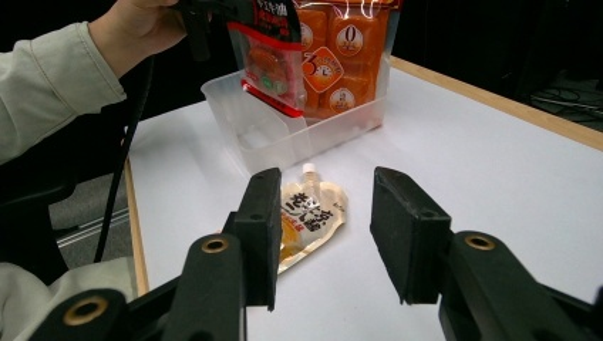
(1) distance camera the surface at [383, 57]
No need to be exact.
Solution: The surface at [383, 57] has a depth from the camera of 41 centimeters.
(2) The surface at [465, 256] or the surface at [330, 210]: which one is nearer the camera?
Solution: The nearer to the camera, of the surface at [465, 256] and the surface at [330, 210], is the surface at [465, 256].
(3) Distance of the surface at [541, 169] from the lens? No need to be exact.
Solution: From the viewpoint of this photo, the surface at [541, 169] is 35 centimeters away.
